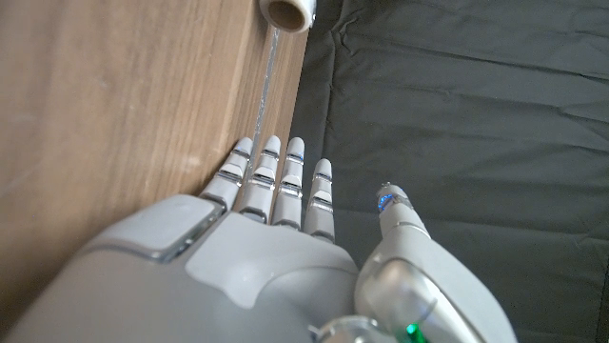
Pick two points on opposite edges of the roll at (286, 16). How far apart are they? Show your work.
Physical span ≈ 4.3 cm
Edge pixels: (264, 16), (313, 16)
Apparent span = 313 - 264 = 49 px
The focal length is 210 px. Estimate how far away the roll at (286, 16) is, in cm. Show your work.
Depth = focal length * physical span / apparent span = 210 * 4.3 / 49 = 18.4 cm
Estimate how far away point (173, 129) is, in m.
0.104
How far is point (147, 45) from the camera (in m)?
0.081
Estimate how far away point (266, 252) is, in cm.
6.7
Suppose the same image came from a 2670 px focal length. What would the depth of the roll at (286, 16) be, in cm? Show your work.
Depth = focal length * physical span / apparent span = 2670 * 4.3 / 49 = 234.3 cm
